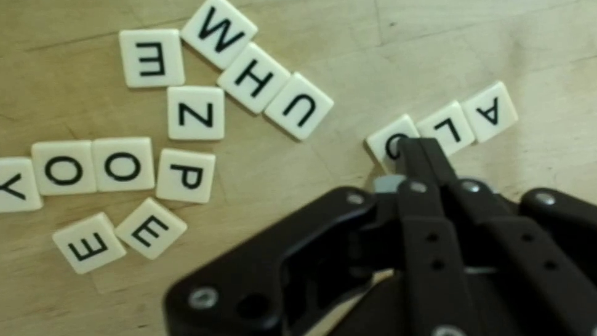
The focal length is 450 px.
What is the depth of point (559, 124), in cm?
18.7
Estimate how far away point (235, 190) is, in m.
0.17
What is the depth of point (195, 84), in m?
0.15
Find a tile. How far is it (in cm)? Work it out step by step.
Location: (151, 50)
Edge pixels: (122, 60), (181, 54)
Apparent span = √((181 − 122)² + (60 − 54)²) = 59 px
Physical span ≈ 1.9 cm
Distance from the camera = focal length × physical span / apparent span = 450 × 1.9 / 59 = 14.5 cm
